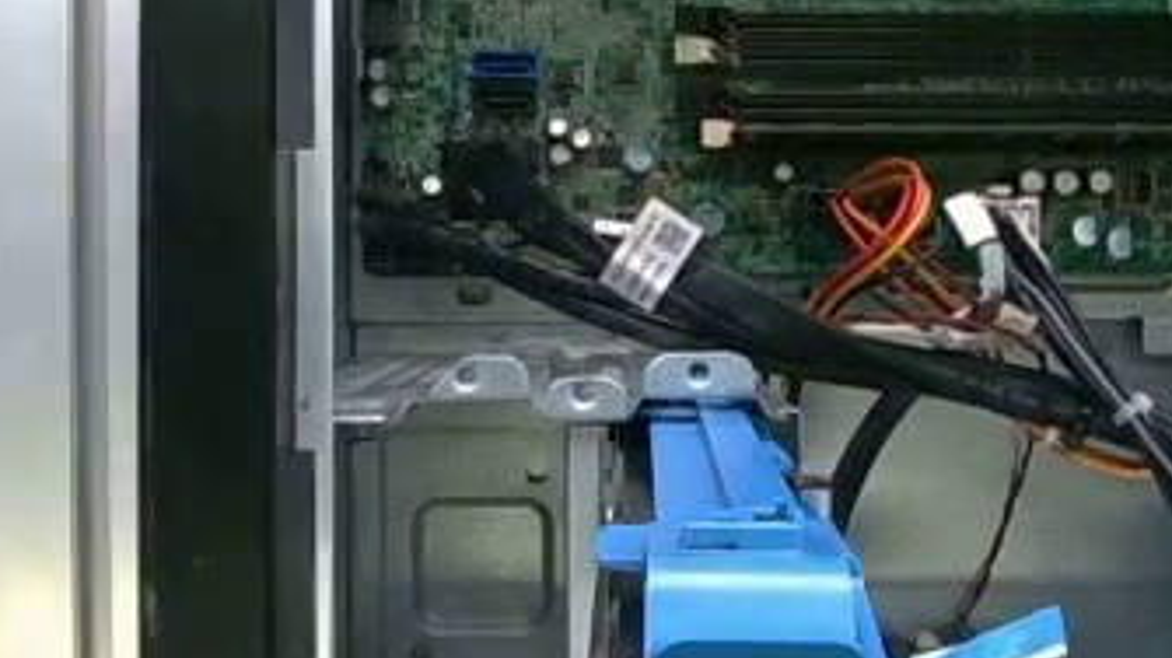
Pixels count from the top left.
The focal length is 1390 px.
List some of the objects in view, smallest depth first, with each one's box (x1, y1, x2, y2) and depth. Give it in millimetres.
- orange wire: [812, 158, 934, 315], 293 mm
- red wire: [833, 158, 931, 248], 310 mm

